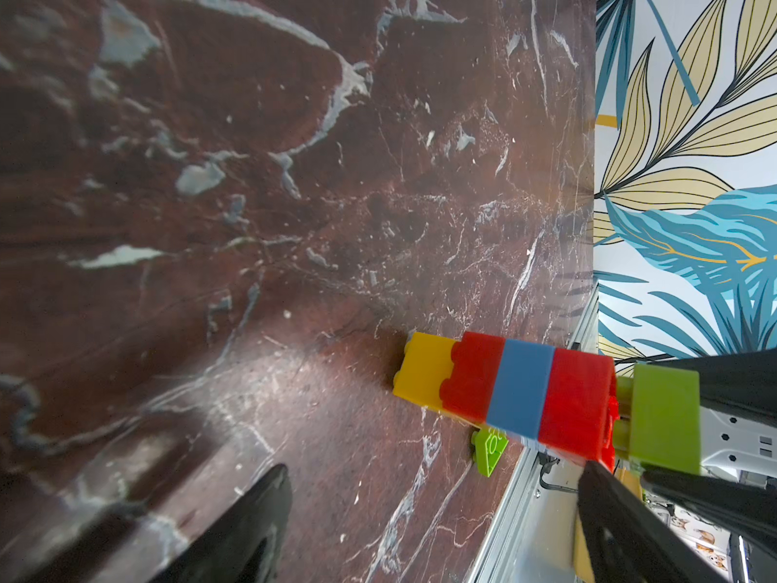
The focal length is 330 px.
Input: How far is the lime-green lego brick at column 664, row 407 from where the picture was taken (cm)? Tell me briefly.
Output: It's 11.3 cm away.
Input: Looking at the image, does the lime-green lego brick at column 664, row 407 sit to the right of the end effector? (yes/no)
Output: yes
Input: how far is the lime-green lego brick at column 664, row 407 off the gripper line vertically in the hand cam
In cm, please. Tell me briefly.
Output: 0.3 cm up in the wrist view.
